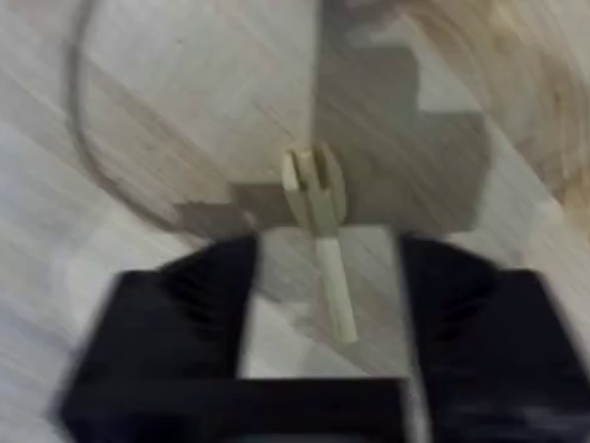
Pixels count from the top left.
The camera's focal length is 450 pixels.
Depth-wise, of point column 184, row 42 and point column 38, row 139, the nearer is point column 184, row 42.
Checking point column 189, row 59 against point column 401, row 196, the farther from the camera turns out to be point column 401, row 196.
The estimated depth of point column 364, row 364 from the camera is 25.7 centimetres.
